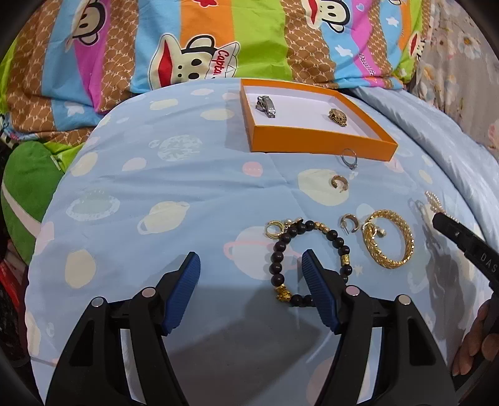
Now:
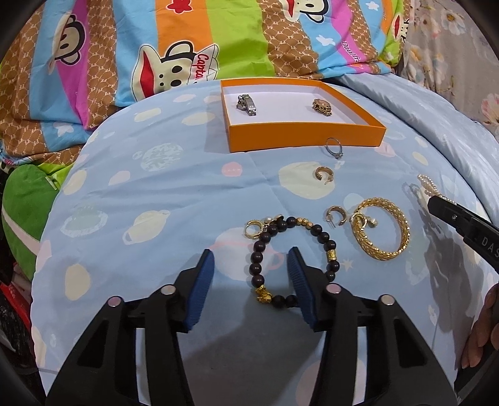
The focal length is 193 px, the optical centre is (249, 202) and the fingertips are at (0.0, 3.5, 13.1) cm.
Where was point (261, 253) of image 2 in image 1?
[282, 253]
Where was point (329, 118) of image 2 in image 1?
[344, 129]
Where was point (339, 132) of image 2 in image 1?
[353, 144]
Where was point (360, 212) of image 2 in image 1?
[371, 221]
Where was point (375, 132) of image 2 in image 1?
[386, 147]
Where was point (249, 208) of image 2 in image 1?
[269, 208]
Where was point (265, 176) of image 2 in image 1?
[285, 178]
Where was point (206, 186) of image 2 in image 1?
[227, 182]
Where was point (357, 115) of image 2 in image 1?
[371, 129]
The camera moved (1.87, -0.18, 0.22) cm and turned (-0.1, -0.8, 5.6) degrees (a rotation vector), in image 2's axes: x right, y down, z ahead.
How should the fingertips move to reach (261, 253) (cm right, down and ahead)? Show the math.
In image 1: (282, 253)
Lens distortion: small
With the camera's turn undone = (282, 253) rotated by (0.1, 0.8, -5.6) degrees = (290, 249)
Disparity in x = 290 - 261 = 29 px
Pixels from centre = 290 - 249 = 41 px
Depth = (focal length * move right - pixels from centre * move ahead) / disparity = (193 * 1.87 - 41 * 0.22) / 29 = (360.91 - 9.02) / 29 = 351.89 / 29 = 12.1 cm
Right of the camera = (x - centre x) * depth / focal length = (261 - 249) * 12.1 / 193 = 0.8 cm
Down from the camera = (y - centre y) * depth / focal length = (253 - 202) * 12.1 / 193 = 3.2 cm
Offset = (right, down, depth) - fingertips = (0.8, 3.2, 12.1) - (0.0, 3.5, 13.1) = (0.8, -0.3, -1.0) cm
Would closing now pinch that exact spot? yes
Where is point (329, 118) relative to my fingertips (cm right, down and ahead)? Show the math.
In image 1: (344, 129)
Lens distortion: too large to triangulate
Depth by eye: about 26.1 cm
Right of the camera: about 12.5 cm
Down from the camera: about -13.1 cm
Offset = (right, down, depth) - fingertips = (12.5, -13.1, 26.1) - (0.0, 3.5, 13.1) = (12.5, -16.6, 13.0) cm
Would closing now pinch that exact spot? no
